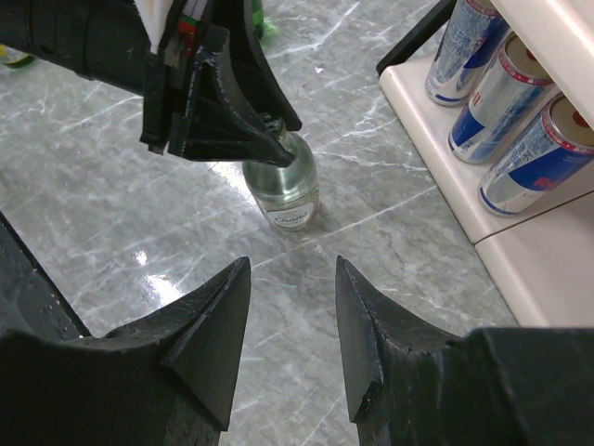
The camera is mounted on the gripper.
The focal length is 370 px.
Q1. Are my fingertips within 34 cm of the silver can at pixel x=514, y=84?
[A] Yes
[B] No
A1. A

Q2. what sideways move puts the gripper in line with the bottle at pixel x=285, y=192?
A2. 1.1 cm to the left

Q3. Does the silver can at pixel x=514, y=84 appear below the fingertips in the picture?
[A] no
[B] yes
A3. A

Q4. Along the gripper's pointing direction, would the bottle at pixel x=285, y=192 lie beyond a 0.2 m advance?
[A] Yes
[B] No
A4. B

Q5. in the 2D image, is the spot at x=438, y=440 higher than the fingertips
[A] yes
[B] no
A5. B

